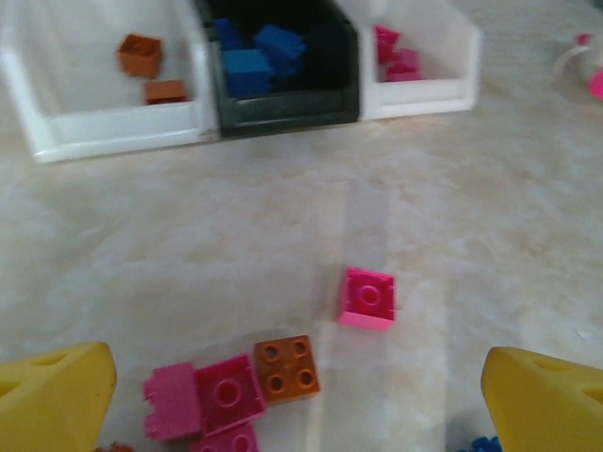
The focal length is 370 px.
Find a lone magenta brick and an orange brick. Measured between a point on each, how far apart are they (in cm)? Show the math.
Lone magenta brick: at (366, 298), depth: about 23.1 cm
Orange brick: at (288, 366), depth: about 19.9 cm
Difference in the image plane: about 5.7 cm
Depth difference = 23.1 - 19.9 = 3.2 cm
Straight-line distance = sqrt(difference in the image plane^2 + depth difference^2) = sqrt(5.7^2 + 3.2^2) = 6.5 cm
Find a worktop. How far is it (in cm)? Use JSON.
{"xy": [490, 216], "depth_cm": 31.1}
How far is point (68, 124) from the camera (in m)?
0.24
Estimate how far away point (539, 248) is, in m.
0.30
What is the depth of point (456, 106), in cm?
34.1
